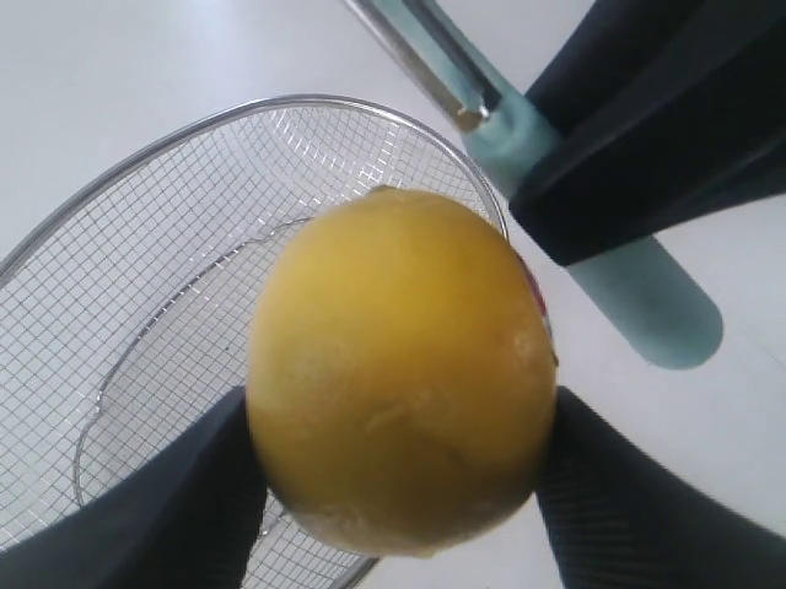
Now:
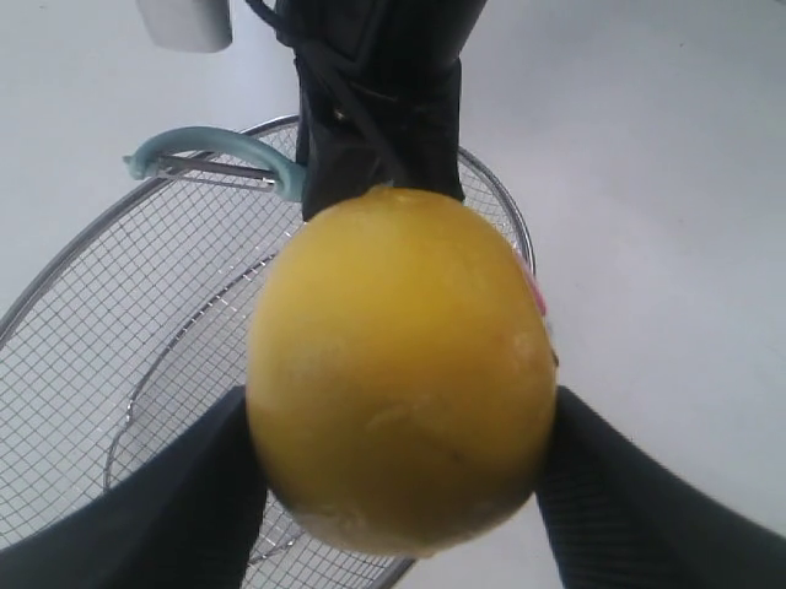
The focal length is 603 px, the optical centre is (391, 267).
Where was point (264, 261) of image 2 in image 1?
[237, 249]
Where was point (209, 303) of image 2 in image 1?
[180, 292]
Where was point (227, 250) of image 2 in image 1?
[199, 238]
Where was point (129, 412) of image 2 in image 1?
[99, 404]
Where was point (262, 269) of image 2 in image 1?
[235, 257]
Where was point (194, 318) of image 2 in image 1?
[165, 307]
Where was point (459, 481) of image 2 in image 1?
moved
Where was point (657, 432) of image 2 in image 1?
[630, 416]
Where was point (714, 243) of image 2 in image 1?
[686, 230]
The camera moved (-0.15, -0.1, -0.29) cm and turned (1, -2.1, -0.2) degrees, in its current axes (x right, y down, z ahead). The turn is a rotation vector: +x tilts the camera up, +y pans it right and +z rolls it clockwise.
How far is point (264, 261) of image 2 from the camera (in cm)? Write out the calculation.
Match in image 1: (237, 249)
Lens distortion: small
With the camera's turn undone = (237, 249) rotated by (-1, 2.1, 0.2) degrees = (260, 259)
Parallax in x = 260 - 264 = -4 px, too small to triangulate
Depth ≈ 35.4 cm
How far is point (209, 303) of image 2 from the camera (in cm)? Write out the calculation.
Match in image 1: (180, 292)
Lens distortion: small
With the camera's turn undone = (180, 292) rotated by (-1, 2.1, 0.2) degrees = (204, 301)
Parallax in x = 204 - 209 = -5 px, too small to triangulate
Depth ≈ 33.6 cm
